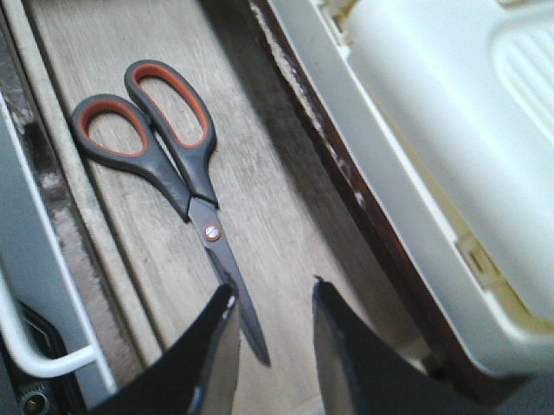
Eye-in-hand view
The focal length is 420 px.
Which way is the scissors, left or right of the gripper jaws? left
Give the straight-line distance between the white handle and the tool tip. approx. 12.9cm
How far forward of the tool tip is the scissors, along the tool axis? approx. 14.5cm
